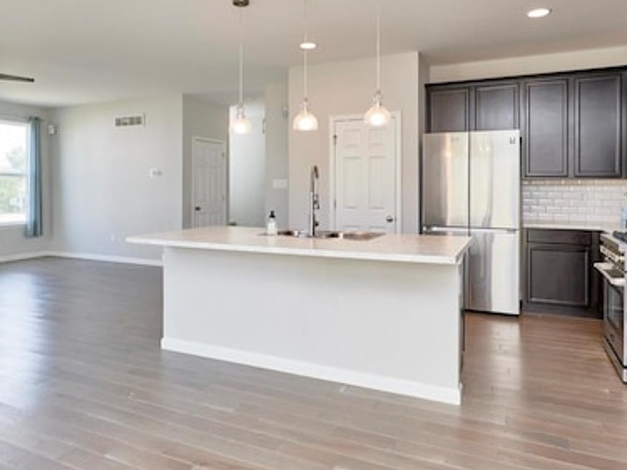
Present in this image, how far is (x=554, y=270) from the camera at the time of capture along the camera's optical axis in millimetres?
4992

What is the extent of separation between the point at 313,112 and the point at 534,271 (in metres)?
2.88

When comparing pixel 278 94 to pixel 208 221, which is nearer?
pixel 278 94

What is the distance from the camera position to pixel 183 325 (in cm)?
384

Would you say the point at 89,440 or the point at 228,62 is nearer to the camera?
the point at 89,440

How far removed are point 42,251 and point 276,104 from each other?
546 centimetres

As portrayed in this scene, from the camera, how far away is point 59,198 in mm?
8789

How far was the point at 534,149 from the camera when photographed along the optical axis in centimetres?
516

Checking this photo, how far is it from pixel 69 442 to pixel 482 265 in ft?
12.9

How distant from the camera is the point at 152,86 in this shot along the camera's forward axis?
22.6 ft

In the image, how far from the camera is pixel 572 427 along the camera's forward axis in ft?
9.06

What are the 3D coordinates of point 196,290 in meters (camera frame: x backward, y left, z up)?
(-3.77, 0.91, -0.41)

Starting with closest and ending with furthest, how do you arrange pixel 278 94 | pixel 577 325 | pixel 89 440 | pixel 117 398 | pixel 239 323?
1. pixel 89 440
2. pixel 117 398
3. pixel 239 323
4. pixel 577 325
5. pixel 278 94

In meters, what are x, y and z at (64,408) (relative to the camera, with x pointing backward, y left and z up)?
(-2.85, 1.45, -1.00)

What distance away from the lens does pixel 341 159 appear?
215 inches

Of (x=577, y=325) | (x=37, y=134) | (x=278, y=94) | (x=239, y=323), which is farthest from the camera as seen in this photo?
(x=37, y=134)

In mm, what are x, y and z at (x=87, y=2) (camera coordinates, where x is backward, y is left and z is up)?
(-3611, 1767, 1820)

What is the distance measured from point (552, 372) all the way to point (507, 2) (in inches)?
108

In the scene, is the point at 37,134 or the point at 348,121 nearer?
the point at 348,121

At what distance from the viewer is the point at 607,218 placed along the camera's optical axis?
17.5ft

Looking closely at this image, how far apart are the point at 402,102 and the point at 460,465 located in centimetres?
371

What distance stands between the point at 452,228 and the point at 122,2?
3.70m

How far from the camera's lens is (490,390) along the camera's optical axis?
3216 millimetres
